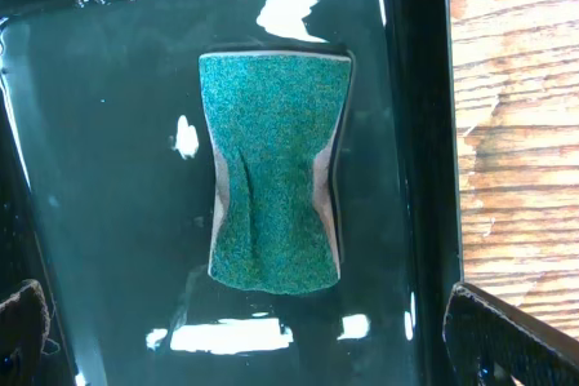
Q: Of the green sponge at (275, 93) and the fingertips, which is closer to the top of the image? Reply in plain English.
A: The green sponge at (275, 93) is nearer the top of the image than the fingertips.
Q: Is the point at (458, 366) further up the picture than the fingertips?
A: No.
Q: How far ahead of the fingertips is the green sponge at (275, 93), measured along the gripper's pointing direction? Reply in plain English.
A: I'd say 7.3 centimetres.
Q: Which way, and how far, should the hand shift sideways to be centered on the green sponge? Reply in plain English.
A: It comes to 1.1 centimetres right.
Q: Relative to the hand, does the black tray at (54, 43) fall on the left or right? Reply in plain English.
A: left
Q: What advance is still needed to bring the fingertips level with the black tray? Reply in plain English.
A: About 11.2 centimetres along the axis.
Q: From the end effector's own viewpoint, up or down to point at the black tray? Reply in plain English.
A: The answer is up.
